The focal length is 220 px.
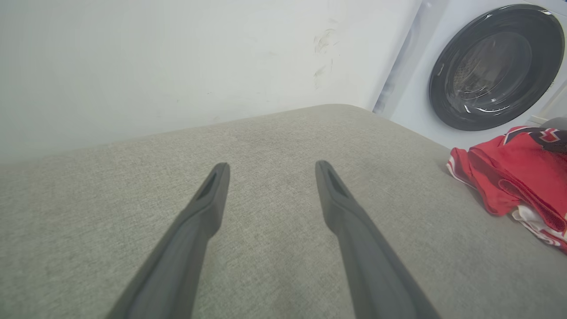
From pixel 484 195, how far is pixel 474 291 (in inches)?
6.19

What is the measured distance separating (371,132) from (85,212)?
0.400 metres

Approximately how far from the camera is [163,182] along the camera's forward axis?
0.665ft

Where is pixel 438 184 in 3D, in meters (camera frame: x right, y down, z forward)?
(0.211, 0.046, 0.287)

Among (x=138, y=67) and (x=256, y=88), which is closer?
(x=138, y=67)

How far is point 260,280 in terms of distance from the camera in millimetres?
143

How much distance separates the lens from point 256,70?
55.2 centimetres

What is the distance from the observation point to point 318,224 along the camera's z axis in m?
0.190

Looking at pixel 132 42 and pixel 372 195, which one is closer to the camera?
pixel 372 195

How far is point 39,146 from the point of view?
348mm

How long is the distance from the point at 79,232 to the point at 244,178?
0.133 metres

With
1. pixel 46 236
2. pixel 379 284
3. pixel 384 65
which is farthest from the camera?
pixel 384 65

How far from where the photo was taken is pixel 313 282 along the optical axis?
0.485 ft

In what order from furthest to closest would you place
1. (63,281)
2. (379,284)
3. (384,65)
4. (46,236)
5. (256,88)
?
(384,65) → (256,88) → (46,236) → (63,281) → (379,284)

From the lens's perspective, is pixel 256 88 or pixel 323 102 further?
pixel 323 102

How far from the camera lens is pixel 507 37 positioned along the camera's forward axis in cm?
77.9

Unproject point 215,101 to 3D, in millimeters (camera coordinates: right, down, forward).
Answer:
(-161, -119, 526)

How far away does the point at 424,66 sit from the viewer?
89.0 cm

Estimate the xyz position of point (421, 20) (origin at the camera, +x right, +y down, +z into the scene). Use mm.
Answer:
(562, -521, 849)

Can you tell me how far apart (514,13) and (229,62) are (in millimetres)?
1009

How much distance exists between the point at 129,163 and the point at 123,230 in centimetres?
9.1

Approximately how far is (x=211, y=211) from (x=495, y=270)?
266 mm

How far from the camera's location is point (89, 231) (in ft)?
0.493
